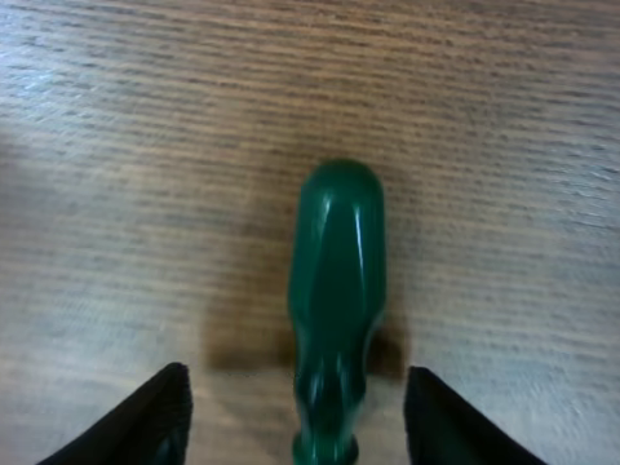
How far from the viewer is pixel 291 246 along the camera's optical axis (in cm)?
9.5

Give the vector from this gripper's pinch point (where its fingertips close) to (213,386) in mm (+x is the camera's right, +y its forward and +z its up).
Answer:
(-21, 11, -5)

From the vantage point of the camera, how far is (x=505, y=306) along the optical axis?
0.098 meters

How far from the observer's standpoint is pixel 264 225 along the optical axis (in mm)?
94

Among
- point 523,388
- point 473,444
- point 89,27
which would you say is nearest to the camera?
point 473,444

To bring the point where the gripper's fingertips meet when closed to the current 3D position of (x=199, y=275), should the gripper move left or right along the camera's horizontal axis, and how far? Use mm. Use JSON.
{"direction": "left", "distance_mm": 23}

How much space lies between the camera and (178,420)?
0.279 ft

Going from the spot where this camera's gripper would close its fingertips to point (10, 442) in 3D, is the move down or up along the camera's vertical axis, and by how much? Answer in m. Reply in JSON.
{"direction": "down", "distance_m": 0.024}

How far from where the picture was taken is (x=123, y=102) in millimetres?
87

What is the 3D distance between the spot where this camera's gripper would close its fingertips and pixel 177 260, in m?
0.039

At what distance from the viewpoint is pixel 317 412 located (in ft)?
0.304

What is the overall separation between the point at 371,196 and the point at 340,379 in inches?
1.55

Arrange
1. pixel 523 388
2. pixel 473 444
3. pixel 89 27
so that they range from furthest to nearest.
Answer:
pixel 523 388 > pixel 89 27 > pixel 473 444

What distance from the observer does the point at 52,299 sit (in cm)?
10.0

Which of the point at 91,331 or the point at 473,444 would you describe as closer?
the point at 473,444

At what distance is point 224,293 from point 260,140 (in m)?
0.037

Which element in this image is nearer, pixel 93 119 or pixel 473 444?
pixel 473 444

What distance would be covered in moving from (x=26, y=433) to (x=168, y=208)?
7.8 centimetres

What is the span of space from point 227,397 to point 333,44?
0.087 metres

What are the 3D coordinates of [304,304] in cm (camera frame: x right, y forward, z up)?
(-0.1, 8.6, -1.5)

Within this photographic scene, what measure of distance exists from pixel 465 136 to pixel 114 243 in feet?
0.267

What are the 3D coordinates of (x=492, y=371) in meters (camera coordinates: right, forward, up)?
(0.045, 0.103, -0.034)

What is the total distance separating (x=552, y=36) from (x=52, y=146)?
0.106 metres

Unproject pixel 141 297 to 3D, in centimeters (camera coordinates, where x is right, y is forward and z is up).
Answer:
(-4.1, 9.9, -1.6)

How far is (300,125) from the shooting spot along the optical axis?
8.8 cm

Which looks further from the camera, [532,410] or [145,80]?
[532,410]

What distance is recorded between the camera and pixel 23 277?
0.098 metres
